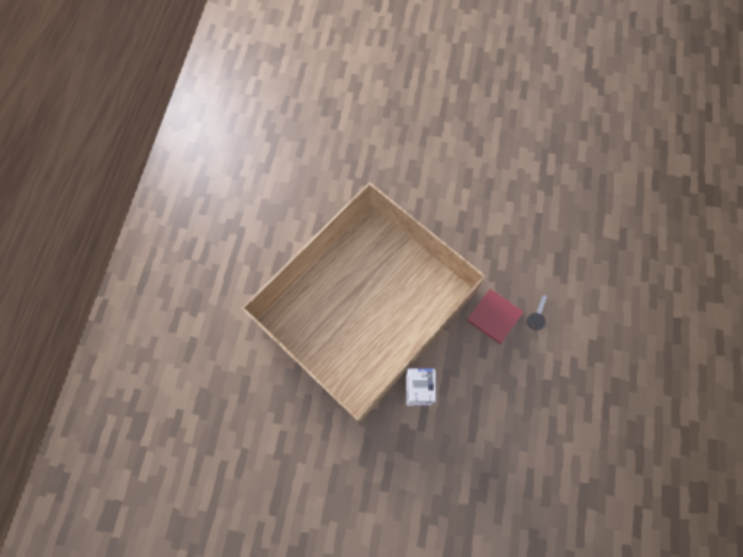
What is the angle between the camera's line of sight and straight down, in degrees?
Around 18°
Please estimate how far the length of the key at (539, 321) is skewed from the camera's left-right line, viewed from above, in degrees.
Around 75°
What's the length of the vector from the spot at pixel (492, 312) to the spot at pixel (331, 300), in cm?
Around 20.7 centimetres
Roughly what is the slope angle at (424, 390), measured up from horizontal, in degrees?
Around 0°
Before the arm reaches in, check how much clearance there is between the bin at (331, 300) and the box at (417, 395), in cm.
Around 0.6 centimetres
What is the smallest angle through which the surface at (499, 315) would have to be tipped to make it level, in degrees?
Around 0°
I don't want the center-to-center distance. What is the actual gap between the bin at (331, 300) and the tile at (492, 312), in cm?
Around 1.2 centimetres
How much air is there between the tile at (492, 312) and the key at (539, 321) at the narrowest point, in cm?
Around 0.9 centimetres
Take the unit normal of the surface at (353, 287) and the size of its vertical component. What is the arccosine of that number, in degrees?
Around 0°
